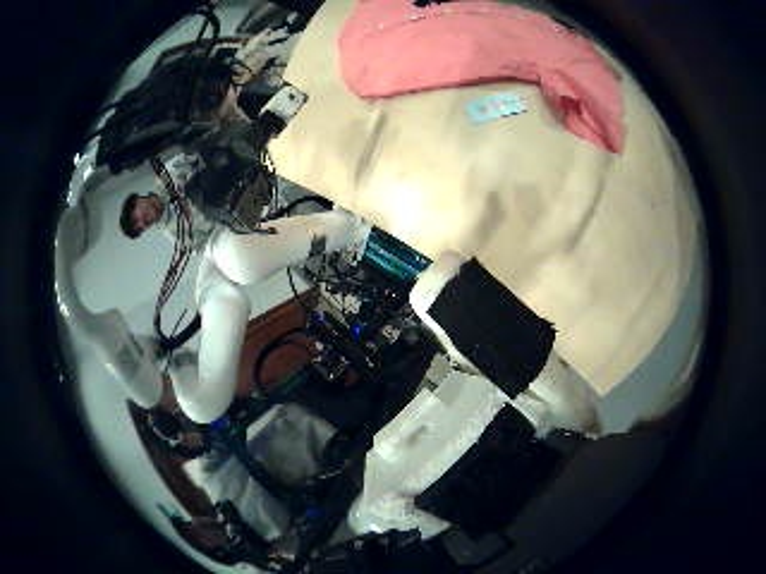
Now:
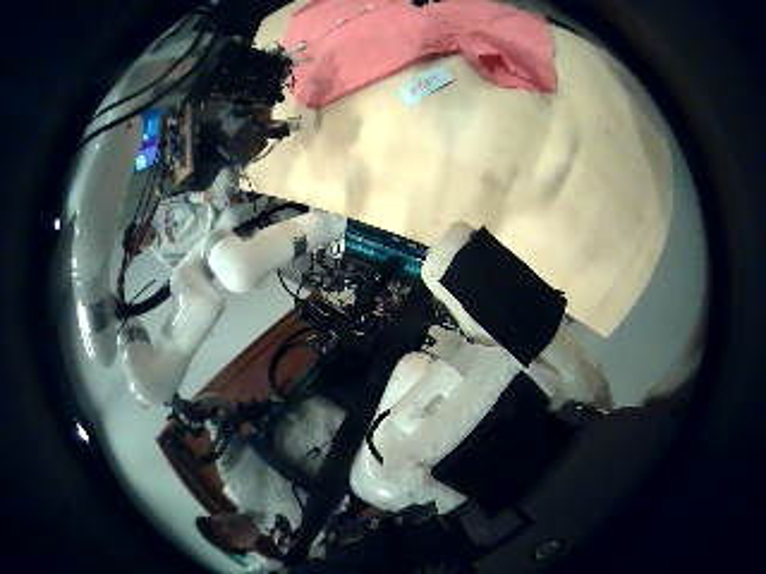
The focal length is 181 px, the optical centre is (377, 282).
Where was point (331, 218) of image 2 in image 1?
[355, 223]
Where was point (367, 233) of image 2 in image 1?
[389, 245]
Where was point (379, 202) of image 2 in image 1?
[408, 215]
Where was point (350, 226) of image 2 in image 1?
[374, 234]
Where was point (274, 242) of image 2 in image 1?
[290, 239]
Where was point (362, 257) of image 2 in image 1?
[378, 268]
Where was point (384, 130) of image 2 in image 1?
[434, 141]
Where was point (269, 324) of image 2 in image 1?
[262, 311]
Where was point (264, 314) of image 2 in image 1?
[259, 300]
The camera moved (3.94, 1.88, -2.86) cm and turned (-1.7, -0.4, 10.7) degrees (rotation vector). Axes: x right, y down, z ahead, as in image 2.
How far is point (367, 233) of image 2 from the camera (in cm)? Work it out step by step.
In image 1: (389, 245)
Lens distortion: small
With the camera's turn undone = (389, 245) rotated by (1.7, 0.4, -10.7) degrees = (383, 238)
Disparity in x = 383 - 367 = 16 px
Pixels from centre = 383 - 377 = 6 px
Depth = (focal length * move right - pixels from centre * move ahead) / disparity = (181 * 3.94 - 6 * (-2.86)) / 16 = (713.14 - (-17.16)) / 16 = 730.3 / 16 = 45.6 cm
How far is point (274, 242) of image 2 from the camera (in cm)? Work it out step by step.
In image 1: (290, 239)
Lens distortion: too large to triangulate
Depth: about 33.9 cm
